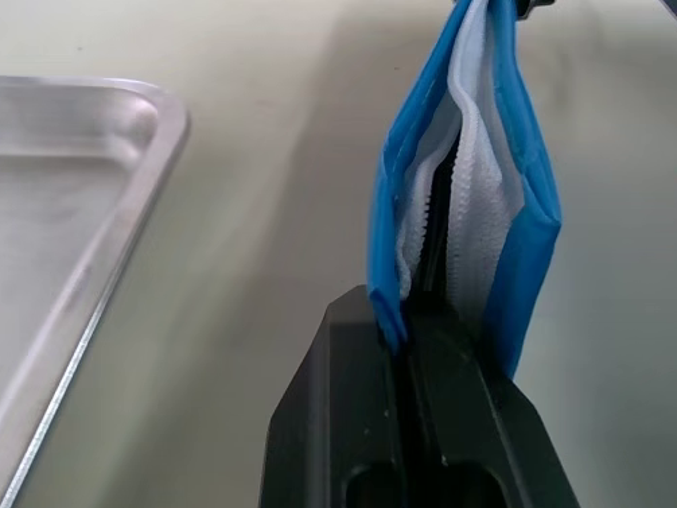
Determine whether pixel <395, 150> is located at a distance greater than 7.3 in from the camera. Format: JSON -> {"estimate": false}
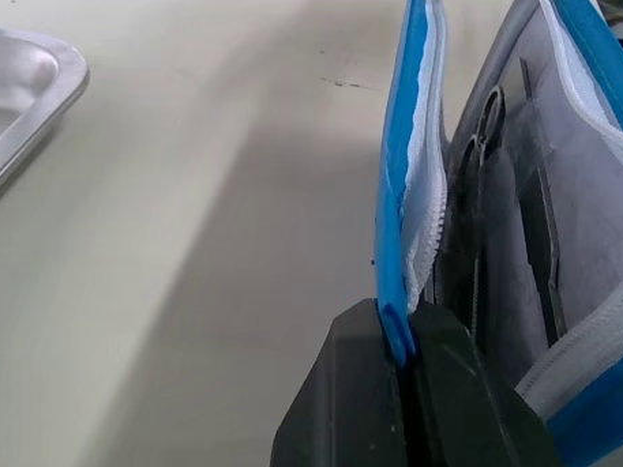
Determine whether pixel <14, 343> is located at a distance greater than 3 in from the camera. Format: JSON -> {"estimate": true}
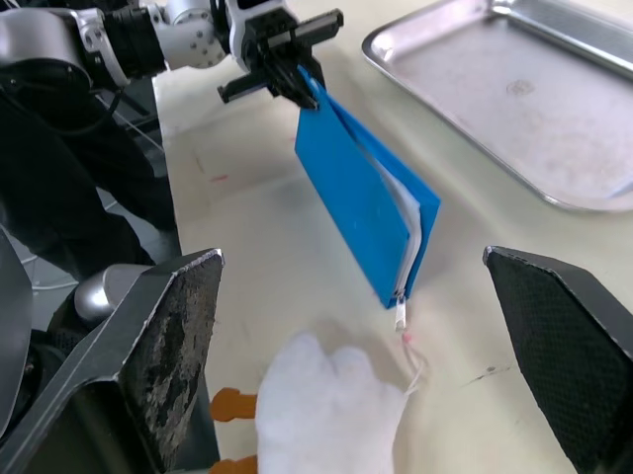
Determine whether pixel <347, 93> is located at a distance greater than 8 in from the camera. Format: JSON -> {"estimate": true}
